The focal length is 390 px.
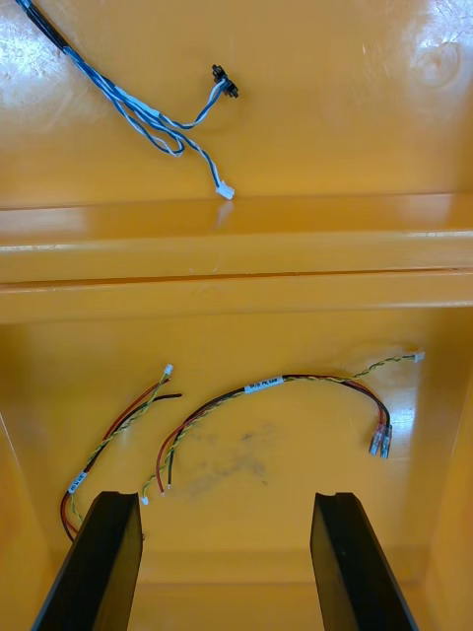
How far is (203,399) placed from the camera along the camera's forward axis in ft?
0.80

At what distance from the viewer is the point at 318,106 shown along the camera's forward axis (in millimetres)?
178

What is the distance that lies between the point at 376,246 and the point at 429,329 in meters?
0.11

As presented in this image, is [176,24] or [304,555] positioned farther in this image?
[304,555]

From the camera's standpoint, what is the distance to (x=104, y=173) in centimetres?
19.1

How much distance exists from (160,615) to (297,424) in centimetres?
20.4

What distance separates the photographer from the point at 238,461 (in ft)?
0.87

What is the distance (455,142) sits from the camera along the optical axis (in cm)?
18.3

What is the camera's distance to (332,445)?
0.26 metres

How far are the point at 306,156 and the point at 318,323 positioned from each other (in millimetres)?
90

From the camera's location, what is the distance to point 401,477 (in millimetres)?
269

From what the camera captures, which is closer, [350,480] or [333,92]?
[333,92]

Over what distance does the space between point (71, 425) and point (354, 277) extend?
0.670 ft

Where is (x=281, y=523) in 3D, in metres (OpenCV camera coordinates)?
(0.040, 0.155, 0.288)

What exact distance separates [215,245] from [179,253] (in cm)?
1.3

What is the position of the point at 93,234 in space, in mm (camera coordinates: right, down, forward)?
(-52, -31, 150)

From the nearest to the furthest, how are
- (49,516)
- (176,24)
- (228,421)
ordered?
(176,24), (228,421), (49,516)

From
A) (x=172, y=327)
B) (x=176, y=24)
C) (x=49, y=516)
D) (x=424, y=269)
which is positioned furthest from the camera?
(x=49, y=516)

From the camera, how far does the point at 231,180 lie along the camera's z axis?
0.629ft

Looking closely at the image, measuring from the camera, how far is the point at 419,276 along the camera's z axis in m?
0.14

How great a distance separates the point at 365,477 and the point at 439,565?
0.322ft

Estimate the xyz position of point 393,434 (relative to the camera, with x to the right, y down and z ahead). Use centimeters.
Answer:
(10.9, 7.8, 25.4)

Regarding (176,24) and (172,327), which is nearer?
(176,24)
